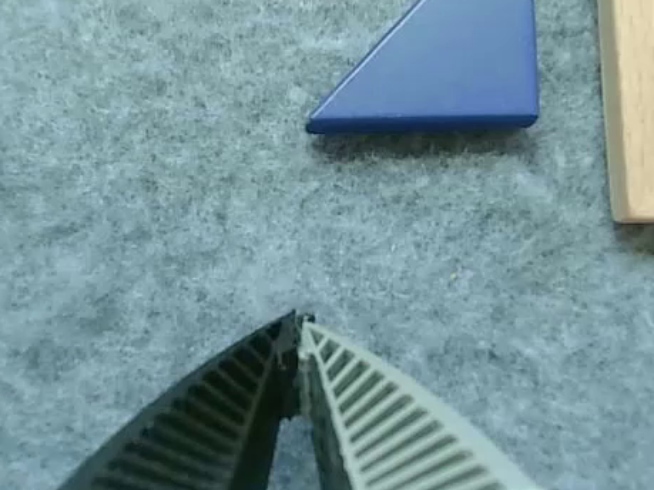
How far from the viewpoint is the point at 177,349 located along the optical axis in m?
0.136

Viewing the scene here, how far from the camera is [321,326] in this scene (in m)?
0.134

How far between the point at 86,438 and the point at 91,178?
0.055 metres

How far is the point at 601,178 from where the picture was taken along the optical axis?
0.133 meters

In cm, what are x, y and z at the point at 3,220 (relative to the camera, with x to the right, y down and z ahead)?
(-7.0, -0.5, 14.2)

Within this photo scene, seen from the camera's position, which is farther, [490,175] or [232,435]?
[490,175]

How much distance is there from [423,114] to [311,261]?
3.8cm

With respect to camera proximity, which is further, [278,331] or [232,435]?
[278,331]

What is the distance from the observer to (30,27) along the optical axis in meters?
0.146

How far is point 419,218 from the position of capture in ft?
0.444

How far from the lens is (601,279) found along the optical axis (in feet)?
0.431

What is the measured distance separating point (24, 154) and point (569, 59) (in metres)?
0.120

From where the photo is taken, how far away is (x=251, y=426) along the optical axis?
0.099 metres

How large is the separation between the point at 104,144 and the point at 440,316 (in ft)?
0.268

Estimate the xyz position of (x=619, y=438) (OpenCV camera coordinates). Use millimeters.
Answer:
(59, 39, 129)

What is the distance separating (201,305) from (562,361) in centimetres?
7.6

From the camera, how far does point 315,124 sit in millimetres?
131

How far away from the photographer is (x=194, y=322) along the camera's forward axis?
13.7 centimetres

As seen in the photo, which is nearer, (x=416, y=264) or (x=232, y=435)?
(x=232, y=435)

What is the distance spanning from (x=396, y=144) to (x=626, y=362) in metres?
0.065

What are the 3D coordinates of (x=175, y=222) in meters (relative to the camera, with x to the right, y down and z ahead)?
(-0.033, -0.005, 0.139)
